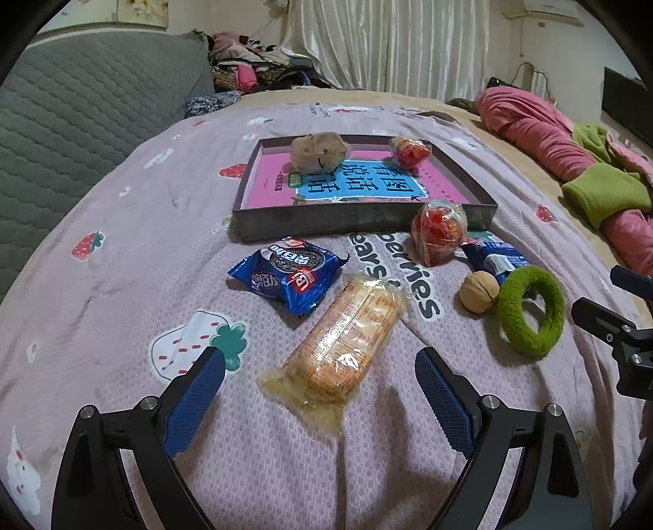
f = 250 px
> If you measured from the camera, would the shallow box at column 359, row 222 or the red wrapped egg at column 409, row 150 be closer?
the shallow box
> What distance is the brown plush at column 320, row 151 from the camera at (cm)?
29.8 cm
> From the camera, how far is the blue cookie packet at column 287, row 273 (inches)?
7.0 in
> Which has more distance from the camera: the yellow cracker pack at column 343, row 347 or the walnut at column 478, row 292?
the walnut
